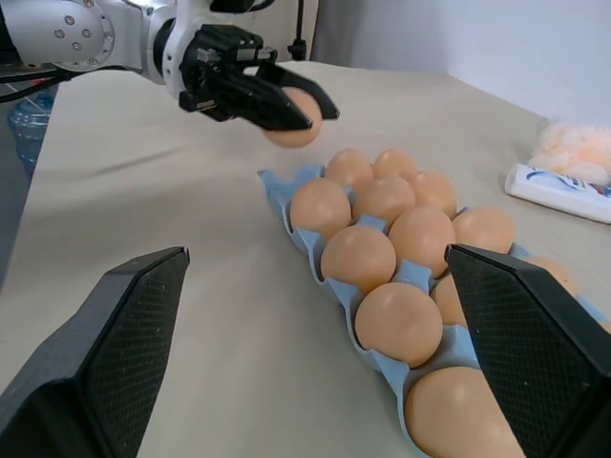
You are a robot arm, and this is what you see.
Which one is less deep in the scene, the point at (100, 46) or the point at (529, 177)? The point at (100, 46).
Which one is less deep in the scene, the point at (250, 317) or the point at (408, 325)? The point at (408, 325).
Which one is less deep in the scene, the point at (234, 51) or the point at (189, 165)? The point at (234, 51).
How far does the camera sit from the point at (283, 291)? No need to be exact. 25 centimeters.
